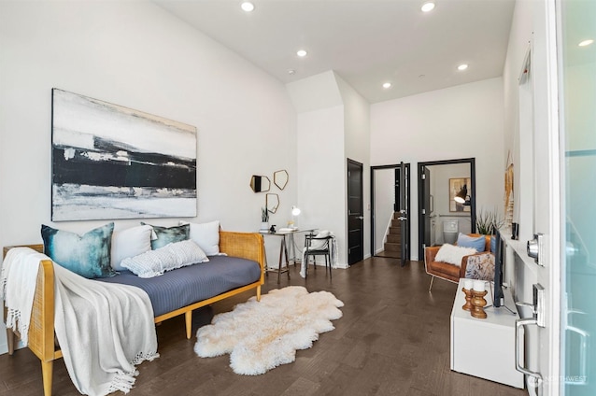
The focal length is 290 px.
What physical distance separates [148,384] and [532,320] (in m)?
2.06

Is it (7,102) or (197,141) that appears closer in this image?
(7,102)

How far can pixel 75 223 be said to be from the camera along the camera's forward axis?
260cm

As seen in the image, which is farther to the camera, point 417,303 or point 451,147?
point 451,147

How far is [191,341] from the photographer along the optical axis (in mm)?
2387

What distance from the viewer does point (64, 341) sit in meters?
1.66

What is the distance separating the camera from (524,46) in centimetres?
257

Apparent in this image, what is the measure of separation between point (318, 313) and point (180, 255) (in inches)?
57.9

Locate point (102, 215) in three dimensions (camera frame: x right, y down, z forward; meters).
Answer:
(-1.86, 0.16, 2.76)

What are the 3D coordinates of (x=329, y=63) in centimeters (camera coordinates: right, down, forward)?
(51, -218, 472)

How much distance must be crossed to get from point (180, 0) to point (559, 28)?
3.61 m

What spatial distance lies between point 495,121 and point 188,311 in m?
5.81

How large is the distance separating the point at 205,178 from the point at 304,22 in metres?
2.35

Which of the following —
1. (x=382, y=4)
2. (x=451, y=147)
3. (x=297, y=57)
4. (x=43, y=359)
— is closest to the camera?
(x=43, y=359)

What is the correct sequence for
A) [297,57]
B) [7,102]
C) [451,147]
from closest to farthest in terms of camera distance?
[7,102]
[297,57]
[451,147]

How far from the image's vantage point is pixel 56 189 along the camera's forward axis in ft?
8.08

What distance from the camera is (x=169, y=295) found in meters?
2.30

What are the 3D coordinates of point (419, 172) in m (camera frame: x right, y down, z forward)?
(2.52, -0.53, 5.99)

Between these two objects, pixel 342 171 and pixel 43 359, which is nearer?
pixel 43 359

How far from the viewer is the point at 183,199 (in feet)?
11.6

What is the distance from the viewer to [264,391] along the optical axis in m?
1.74

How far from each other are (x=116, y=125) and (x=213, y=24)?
1815 mm

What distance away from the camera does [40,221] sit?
7.84 ft
